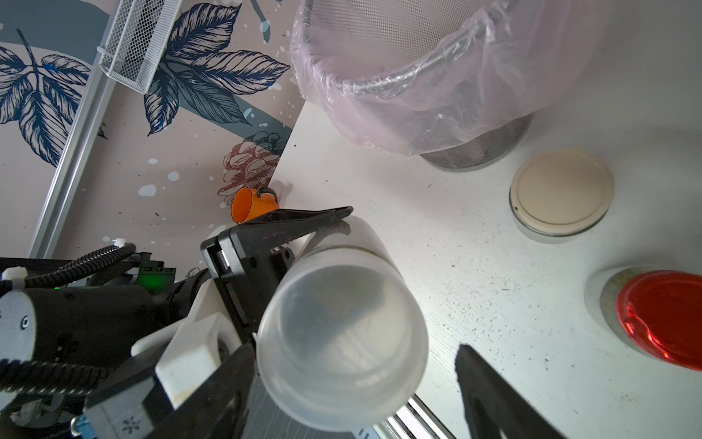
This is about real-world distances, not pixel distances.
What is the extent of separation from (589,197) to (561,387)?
0.741 feet

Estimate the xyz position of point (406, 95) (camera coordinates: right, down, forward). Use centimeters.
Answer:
(4.3, -8.9, 19.5)

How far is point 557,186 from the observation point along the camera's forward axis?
24.3 centimetres

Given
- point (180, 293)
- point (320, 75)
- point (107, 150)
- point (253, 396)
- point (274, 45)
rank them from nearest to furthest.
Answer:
point (180, 293) < point (320, 75) < point (107, 150) < point (253, 396) < point (274, 45)

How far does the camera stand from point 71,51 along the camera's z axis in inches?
16.47

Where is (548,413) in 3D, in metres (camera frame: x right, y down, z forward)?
(0.242, 0.226, 0.303)

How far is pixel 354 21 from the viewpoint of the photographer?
309 millimetres

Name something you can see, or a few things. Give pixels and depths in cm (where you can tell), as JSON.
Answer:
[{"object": "shiny red lid", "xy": [664, 314]}, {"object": "frosted cap", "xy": [341, 342]}, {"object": "beige lid", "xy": [561, 191], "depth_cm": 24.1}, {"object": "orange cup", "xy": [250, 204], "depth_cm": 62.0}]

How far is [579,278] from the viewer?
30.8 centimetres

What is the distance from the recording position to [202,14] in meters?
0.51

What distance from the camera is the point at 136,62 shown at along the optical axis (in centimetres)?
43.8

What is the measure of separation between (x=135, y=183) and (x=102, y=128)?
119mm

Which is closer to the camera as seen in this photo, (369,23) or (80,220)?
(369,23)

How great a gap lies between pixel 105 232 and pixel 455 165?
2.460 feet

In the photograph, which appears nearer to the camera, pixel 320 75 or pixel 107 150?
pixel 320 75

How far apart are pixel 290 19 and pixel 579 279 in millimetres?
770

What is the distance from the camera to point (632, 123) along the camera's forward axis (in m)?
0.30

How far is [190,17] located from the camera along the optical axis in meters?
0.50
